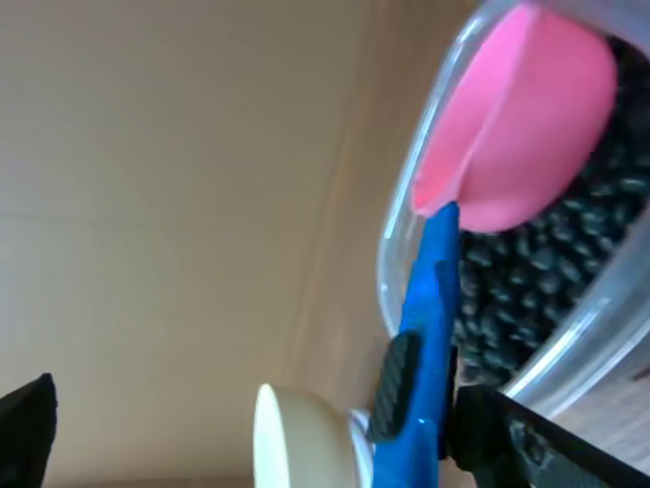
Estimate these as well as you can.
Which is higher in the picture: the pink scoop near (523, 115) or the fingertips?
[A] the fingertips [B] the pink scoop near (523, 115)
[B]
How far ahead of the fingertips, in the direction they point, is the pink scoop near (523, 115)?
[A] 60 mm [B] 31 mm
[A]
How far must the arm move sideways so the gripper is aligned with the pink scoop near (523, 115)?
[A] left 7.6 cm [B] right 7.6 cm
[B]
